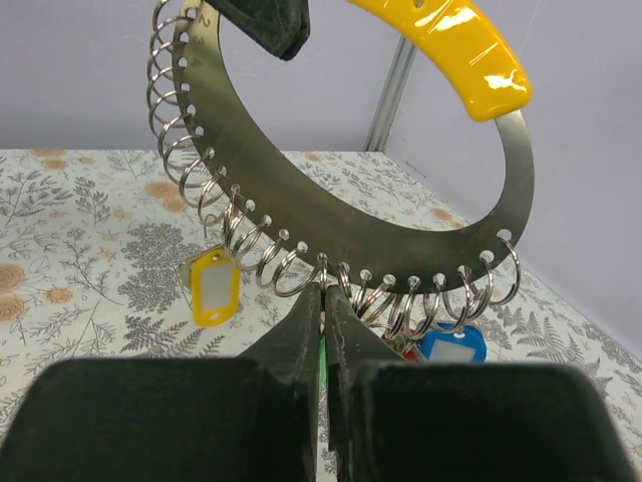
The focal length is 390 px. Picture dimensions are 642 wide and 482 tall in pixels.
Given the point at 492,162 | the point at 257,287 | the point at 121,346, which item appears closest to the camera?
the point at 121,346

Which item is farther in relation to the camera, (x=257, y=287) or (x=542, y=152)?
(x=542, y=152)

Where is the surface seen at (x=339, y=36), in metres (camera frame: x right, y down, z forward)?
(0.026, -0.371, 0.693)

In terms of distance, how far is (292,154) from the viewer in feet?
2.362

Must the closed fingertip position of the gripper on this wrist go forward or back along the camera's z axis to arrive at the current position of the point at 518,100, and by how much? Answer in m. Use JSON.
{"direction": "back", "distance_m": 0.045}

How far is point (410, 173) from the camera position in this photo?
31.23 inches

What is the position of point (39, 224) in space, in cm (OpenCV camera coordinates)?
(-30.5, -2.3, 41.5)

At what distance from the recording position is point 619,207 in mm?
512

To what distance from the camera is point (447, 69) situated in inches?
4.28

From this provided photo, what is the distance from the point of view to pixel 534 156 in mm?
596

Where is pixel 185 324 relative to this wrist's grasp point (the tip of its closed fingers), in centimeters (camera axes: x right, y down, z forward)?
(-12.8, 5.4, 21.1)

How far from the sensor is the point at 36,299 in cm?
34.1

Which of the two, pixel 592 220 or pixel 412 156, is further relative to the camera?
pixel 412 156

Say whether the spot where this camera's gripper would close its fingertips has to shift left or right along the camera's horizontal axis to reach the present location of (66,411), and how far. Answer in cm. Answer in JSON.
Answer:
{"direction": "left", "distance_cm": 2.0}

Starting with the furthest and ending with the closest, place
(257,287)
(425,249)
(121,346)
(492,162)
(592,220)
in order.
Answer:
1. (492,162)
2. (592,220)
3. (257,287)
4. (121,346)
5. (425,249)

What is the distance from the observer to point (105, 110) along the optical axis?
588 mm

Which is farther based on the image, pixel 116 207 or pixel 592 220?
pixel 592 220

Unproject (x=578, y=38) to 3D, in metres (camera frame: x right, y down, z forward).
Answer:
(0.342, -0.279, 0.524)

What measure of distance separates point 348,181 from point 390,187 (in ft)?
0.271

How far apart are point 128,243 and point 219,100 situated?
342 mm

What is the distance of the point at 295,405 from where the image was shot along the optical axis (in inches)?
1.83

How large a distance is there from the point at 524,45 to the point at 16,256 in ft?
2.315

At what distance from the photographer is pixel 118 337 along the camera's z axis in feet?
1.090

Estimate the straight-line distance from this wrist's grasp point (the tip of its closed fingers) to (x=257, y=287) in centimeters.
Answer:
28.4

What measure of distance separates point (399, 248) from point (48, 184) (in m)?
0.501

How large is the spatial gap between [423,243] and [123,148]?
63.9cm

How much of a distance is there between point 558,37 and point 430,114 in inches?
9.64
